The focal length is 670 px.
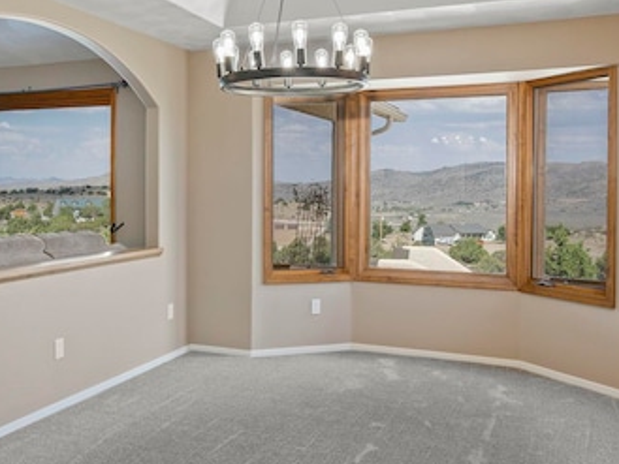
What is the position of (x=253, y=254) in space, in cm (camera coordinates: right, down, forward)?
(-47, 18, 547)

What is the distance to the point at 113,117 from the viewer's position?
5.88m

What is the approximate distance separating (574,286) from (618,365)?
621 millimetres

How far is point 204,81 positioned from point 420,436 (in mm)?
3268

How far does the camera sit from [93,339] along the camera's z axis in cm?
451

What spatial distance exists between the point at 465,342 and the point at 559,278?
34.3 inches

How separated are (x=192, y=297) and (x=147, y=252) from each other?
0.75m

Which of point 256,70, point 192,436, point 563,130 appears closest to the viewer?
point 256,70

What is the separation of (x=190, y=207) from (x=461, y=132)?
2.32 metres

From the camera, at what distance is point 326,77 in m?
3.15

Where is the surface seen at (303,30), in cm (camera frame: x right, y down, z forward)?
(-3, -100, 326)

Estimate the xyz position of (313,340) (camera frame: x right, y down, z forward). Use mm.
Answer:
(24, 897, 5640)

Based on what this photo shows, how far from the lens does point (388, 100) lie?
5.59 m

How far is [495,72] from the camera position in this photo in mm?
4824

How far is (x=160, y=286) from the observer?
17.3 ft

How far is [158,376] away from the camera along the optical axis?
4.93 meters

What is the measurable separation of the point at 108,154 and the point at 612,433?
4.49 metres

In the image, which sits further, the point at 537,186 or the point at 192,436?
the point at 537,186

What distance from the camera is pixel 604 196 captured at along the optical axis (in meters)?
4.72

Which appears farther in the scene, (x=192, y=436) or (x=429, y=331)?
(x=429, y=331)

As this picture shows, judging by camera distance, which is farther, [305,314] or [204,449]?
[305,314]

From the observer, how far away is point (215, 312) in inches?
220

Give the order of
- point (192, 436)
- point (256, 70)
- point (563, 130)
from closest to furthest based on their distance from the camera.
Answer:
point (256, 70)
point (192, 436)
point (563, 130)
